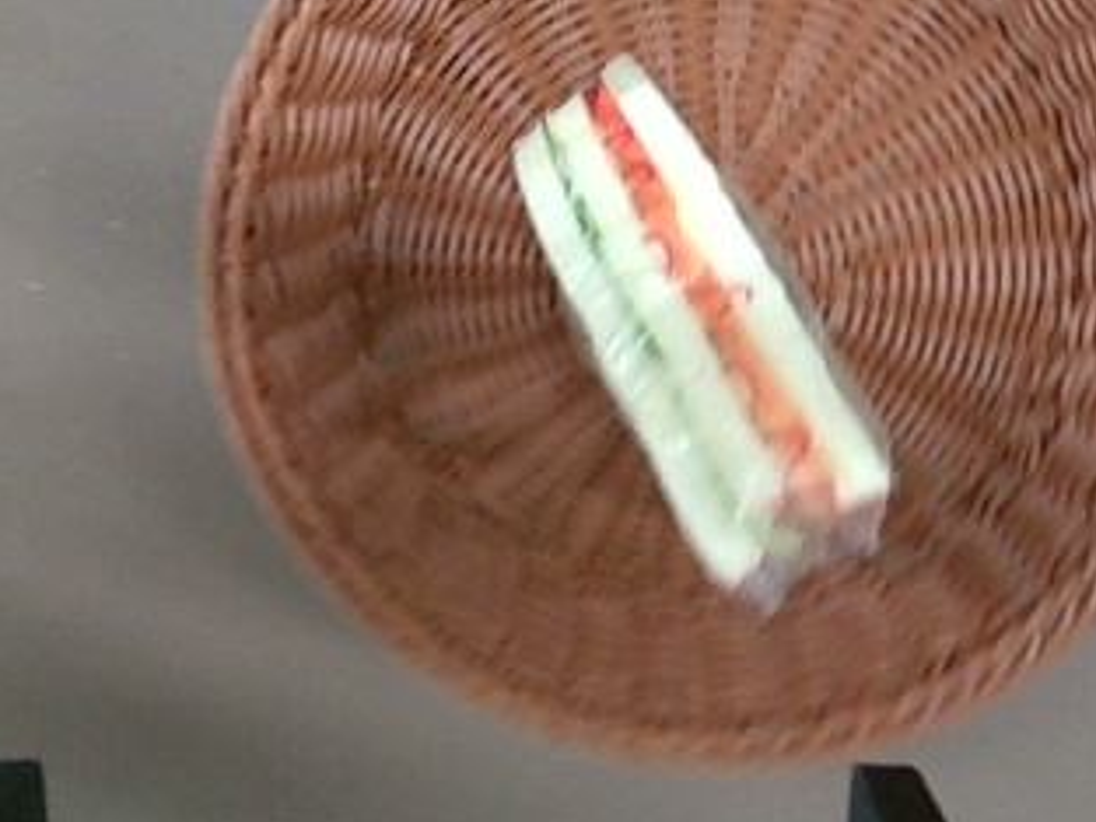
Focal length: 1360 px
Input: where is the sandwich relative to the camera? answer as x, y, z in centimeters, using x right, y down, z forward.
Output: 3.5, -0.6, 33.9
